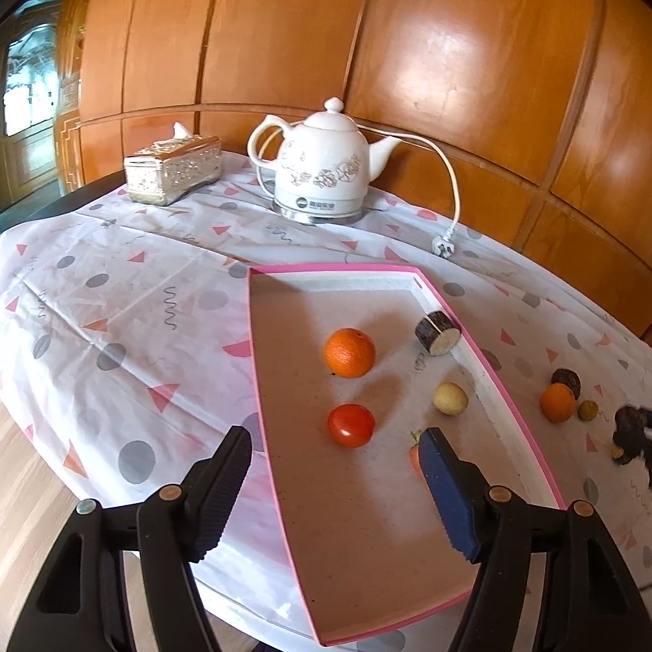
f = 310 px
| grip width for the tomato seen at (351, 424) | 0.030 meters |
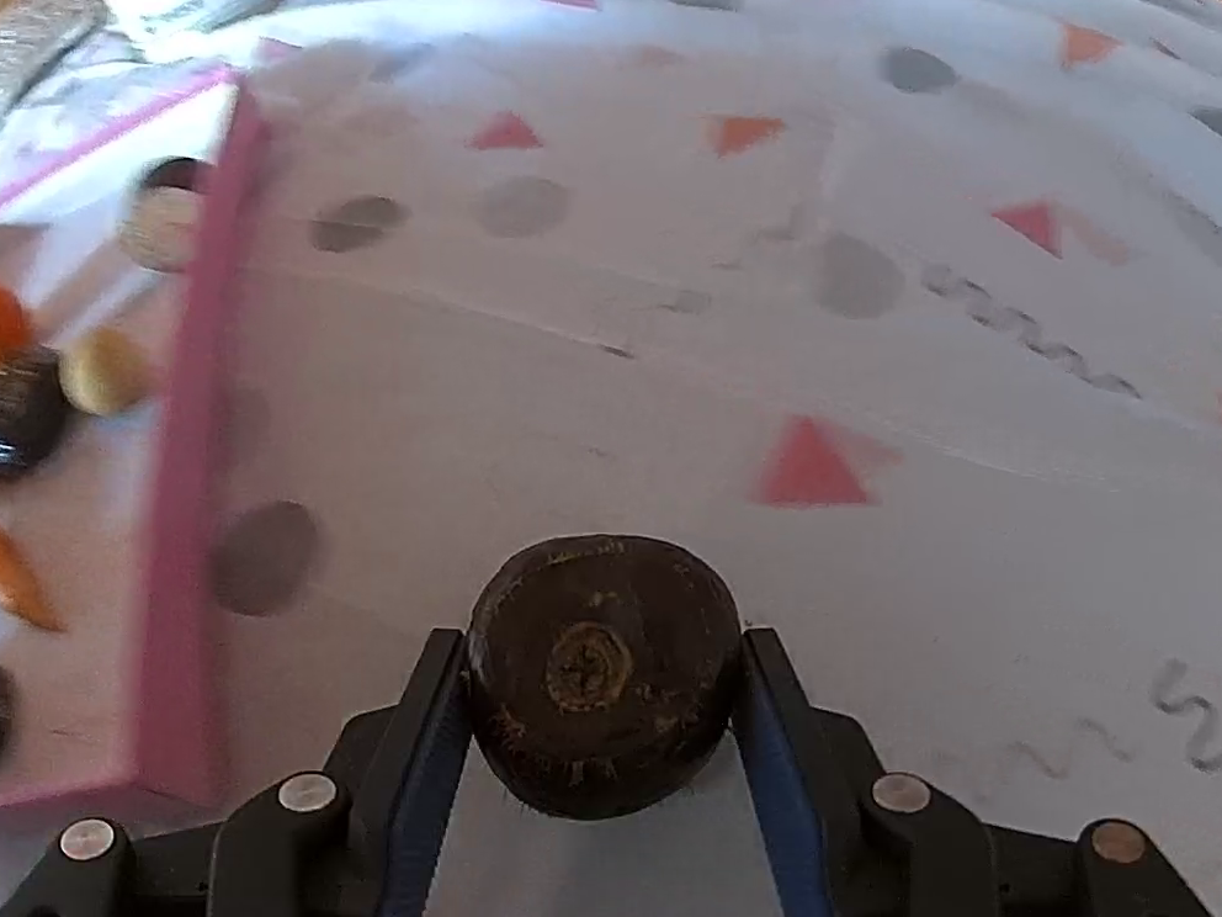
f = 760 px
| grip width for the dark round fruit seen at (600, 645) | 0.039 meters |
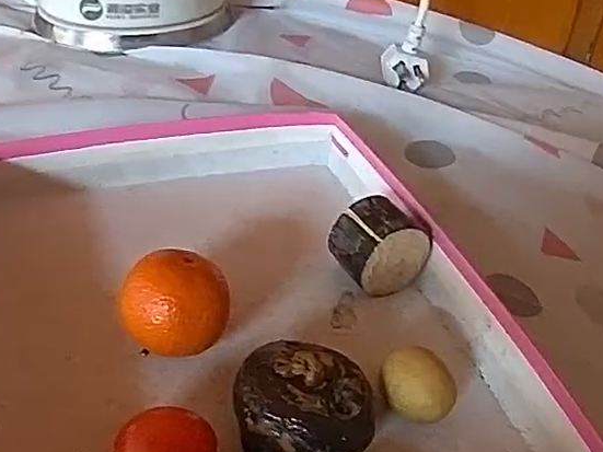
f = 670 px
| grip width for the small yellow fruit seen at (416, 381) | 0.029 meters |
